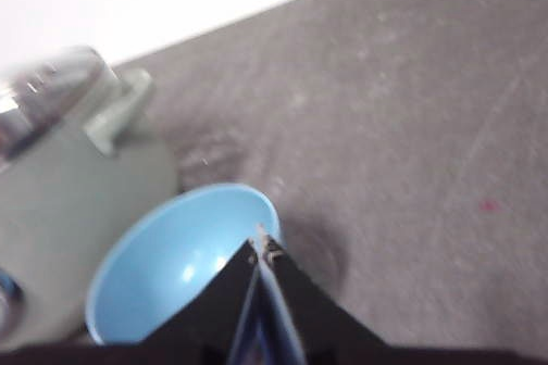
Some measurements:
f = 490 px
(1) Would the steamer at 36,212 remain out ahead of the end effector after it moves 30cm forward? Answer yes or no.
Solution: no
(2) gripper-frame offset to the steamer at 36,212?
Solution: left: 135mm / down: 67mm / forward: 149mm
